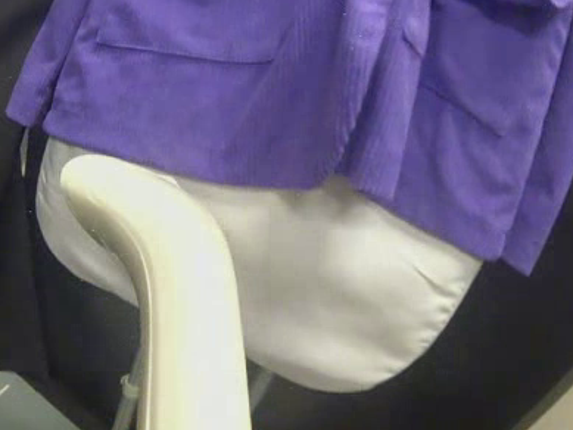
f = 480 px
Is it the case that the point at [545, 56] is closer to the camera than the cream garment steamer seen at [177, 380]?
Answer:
no
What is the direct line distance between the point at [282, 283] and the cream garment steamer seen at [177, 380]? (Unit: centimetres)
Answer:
22.5 centimetres
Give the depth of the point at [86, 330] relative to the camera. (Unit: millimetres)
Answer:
1090 millimetres
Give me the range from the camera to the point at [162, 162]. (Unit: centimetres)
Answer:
33.0 centimetres
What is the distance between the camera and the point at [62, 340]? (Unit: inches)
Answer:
45.1 inches
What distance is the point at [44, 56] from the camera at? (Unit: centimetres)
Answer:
33.9 centimetres
